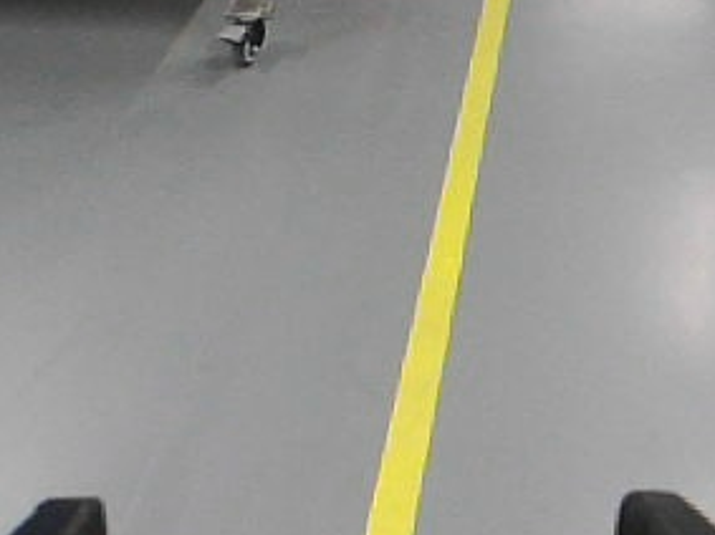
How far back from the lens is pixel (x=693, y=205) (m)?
2.1
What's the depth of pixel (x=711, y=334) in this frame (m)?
1.8
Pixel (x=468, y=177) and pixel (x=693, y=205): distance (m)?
0.4
